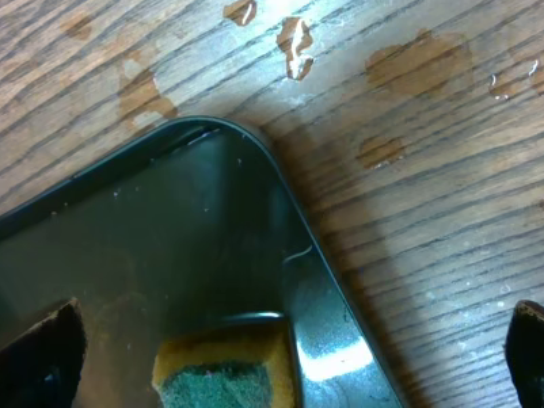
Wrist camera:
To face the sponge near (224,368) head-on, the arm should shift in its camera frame down.
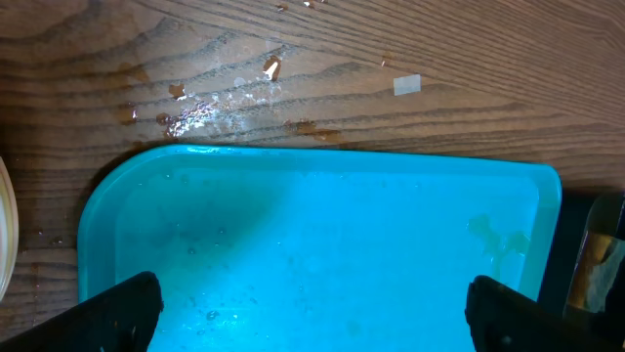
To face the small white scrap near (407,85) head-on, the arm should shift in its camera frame up.
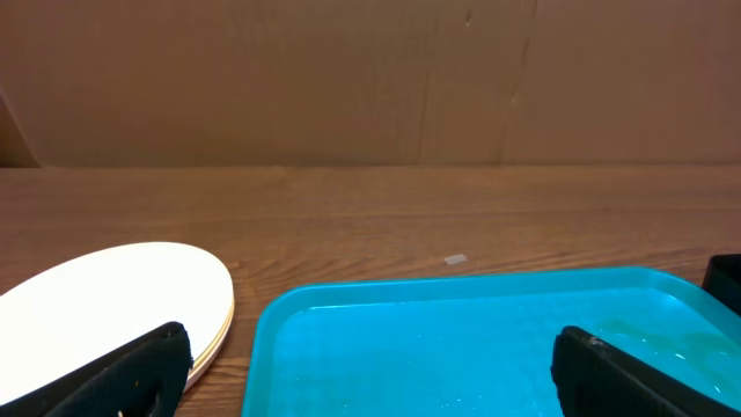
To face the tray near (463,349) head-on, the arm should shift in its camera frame down.
